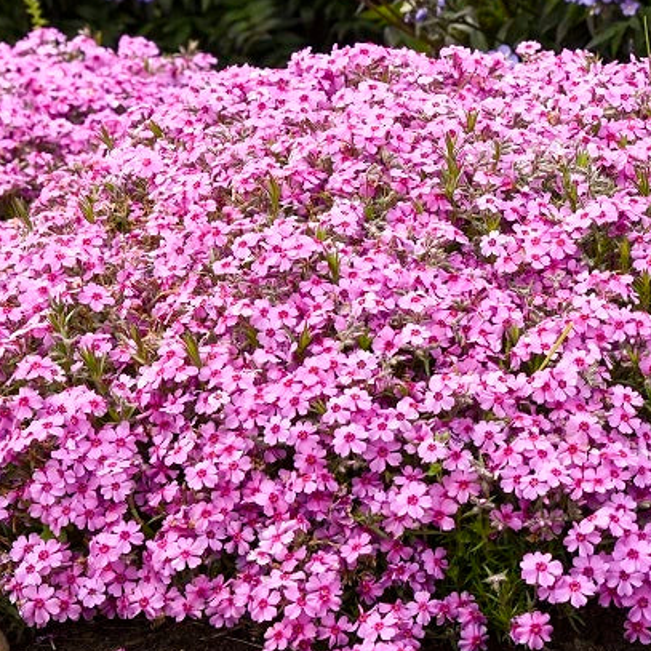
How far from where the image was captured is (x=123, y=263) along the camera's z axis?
12.4 ft

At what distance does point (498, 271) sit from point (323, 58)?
1.10m

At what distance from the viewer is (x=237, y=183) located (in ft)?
12.3

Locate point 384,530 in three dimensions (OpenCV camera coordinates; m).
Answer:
(0.13, 0.43, 3.18)

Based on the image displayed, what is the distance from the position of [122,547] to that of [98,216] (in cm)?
110

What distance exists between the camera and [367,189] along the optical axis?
12.1 feet

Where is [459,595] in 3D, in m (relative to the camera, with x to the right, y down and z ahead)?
(0.29, 0.57, 3.20)

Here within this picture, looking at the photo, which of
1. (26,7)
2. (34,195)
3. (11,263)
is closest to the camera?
(11,263)

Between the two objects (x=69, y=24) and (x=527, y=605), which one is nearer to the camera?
(x=527, y=605)

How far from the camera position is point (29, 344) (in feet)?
11.8

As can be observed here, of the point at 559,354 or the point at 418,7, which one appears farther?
the point at 418,7

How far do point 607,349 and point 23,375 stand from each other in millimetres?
1322

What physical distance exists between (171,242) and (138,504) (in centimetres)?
67

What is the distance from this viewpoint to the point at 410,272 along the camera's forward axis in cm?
338

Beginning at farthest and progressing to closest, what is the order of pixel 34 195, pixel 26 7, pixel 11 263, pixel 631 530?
pixel 26 7, pixel 34 195, pixel 11 263, pixel 631 530

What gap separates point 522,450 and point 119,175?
1540mm

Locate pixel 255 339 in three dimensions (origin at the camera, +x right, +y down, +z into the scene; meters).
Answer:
(-0.16, 0.03, 3.40)

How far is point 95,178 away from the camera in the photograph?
14.0 feet

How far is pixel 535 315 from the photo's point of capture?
340 centimetres

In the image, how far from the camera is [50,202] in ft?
14.4

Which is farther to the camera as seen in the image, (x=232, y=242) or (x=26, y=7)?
(x=26, y=7)

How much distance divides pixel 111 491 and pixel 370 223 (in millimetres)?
893

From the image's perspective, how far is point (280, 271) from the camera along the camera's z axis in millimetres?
3516
